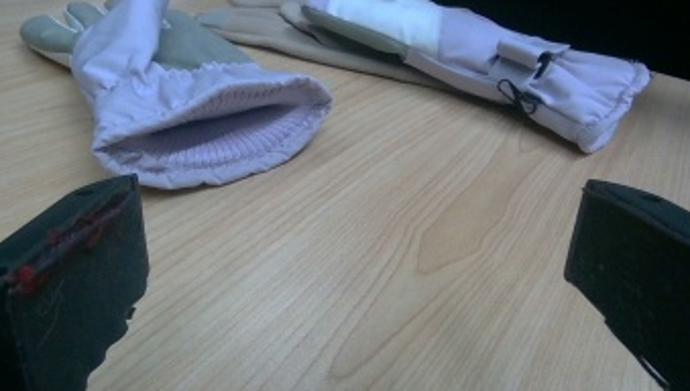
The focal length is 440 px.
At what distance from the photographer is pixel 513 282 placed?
0.18 m

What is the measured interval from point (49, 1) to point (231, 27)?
191mm

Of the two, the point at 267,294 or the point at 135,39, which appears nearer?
the point at 267,294

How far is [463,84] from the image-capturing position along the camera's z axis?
12.03 inches

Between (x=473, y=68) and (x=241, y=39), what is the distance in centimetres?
18.8

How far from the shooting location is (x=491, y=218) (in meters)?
0.21

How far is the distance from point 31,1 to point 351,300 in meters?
0.44

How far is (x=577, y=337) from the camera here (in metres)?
0.16

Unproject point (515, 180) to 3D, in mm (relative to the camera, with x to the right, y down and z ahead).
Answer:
(91, -8, 243)

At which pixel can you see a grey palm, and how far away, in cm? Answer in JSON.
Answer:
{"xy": [198, 45], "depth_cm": 27.3}

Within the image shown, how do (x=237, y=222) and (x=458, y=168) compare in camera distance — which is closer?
(x=237, y=222)

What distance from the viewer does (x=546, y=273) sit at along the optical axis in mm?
188

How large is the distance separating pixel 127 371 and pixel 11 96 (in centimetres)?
21.5

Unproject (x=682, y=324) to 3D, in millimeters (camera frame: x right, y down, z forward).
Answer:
(51, 20, 71)

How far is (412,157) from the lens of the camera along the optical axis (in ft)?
0.82

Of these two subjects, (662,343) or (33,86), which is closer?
(662,343)

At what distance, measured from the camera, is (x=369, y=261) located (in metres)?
0.18

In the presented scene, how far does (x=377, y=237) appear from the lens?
193 mm
